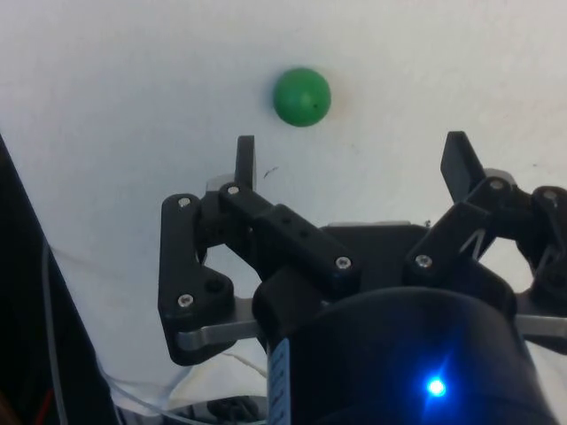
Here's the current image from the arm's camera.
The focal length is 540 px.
Could you tell me how far apart the point at x=6, y=60 and the point at x=283, y=119 really are in metres? Roughly is fine. Tell me briefly.

Approximately 0.22m.

I'm checking: the point at x=33, y=33 further than 0.2m from the camera? True or false?

True

Need depth of the green ball from the camera. [metres] Roughly is fine. Tell me briefly.

Estimated at 0.39m.

